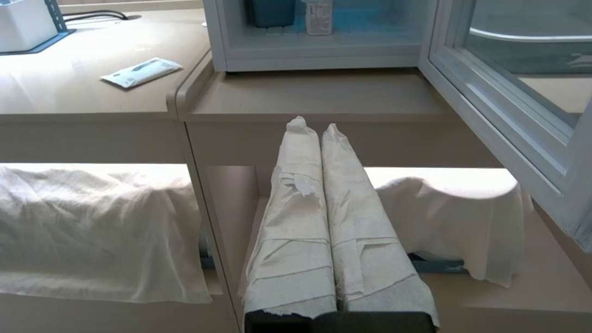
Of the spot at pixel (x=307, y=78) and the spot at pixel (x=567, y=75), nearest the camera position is the spot at pixel (x=567, y=75).
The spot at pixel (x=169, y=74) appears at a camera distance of 65.2 centimeters.
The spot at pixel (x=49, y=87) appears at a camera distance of 63.1 centimeters.
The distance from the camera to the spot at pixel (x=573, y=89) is 32.7 centimeters.
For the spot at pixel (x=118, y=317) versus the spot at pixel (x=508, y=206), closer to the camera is the spot at pixel (x=508, y=206).
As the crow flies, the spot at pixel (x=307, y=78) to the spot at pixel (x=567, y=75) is 37.0 centimeters.
